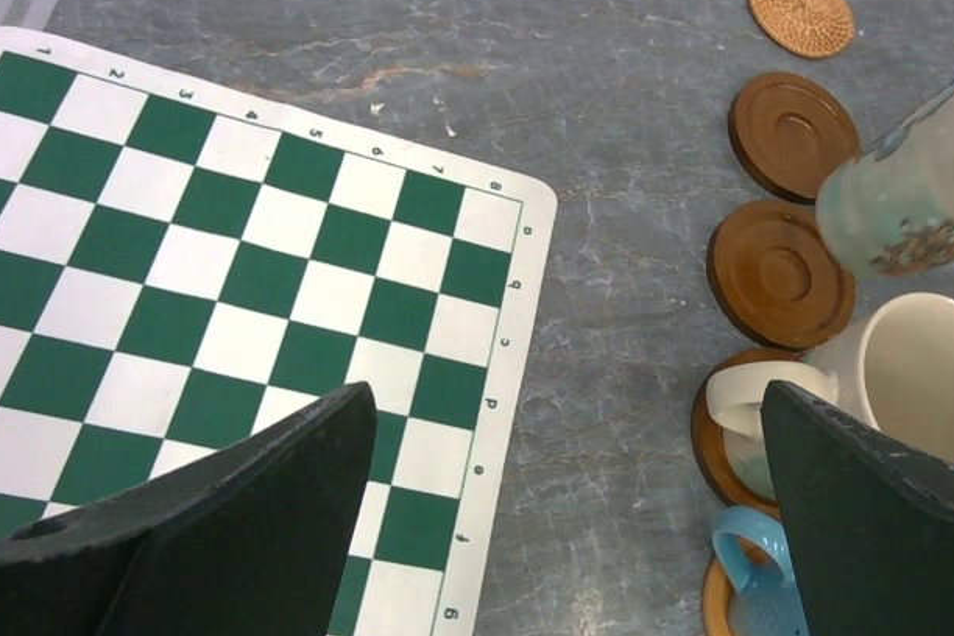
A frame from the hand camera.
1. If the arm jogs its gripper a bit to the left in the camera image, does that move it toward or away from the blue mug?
Away from
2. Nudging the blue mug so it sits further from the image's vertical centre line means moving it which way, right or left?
Right
